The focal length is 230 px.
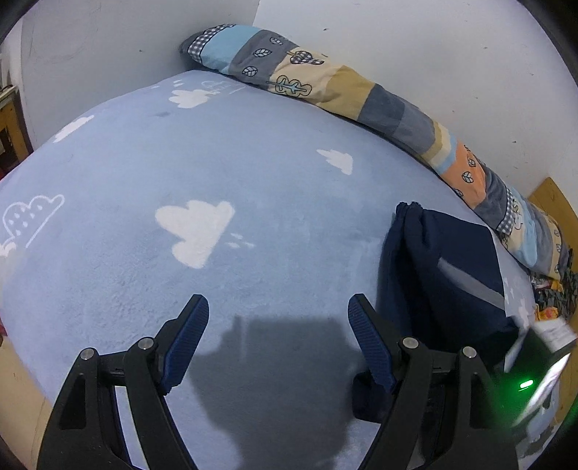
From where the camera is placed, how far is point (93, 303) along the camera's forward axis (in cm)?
14.5

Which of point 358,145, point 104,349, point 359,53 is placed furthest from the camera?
point 359,53

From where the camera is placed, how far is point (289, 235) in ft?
0.885

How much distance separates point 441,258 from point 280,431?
26.7 cm

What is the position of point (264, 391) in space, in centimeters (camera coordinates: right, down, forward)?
(-2.0, 13.4, 15.8)

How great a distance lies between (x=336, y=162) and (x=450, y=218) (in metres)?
0.234

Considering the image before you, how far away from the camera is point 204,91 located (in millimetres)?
476

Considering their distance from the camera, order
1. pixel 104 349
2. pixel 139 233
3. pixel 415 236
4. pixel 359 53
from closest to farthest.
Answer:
pixel 104 349 < pixel 139 233 < pixel 415 236 < pixel 359 53

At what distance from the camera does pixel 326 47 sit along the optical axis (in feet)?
2.600

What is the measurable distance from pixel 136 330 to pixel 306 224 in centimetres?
22.9

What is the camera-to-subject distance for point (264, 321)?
0.199 m

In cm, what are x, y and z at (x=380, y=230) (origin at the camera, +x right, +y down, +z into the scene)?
(14.1, -0.7, 32.7)

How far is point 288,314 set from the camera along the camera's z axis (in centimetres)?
21.0

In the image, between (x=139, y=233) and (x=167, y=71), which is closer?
(x=139, y=233)

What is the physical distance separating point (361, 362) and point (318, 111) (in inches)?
23.91

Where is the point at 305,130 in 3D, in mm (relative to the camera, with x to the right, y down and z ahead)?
(38, -234, 464)

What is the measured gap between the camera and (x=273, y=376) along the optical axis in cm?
16.9

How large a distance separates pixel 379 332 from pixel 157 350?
0.280 ft

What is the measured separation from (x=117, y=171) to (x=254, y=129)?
26.6cm

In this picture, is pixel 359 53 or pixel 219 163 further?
pixel 359 53

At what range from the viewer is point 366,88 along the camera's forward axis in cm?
52.3

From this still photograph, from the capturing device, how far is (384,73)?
799mm

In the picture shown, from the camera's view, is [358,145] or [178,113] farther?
[358,145]
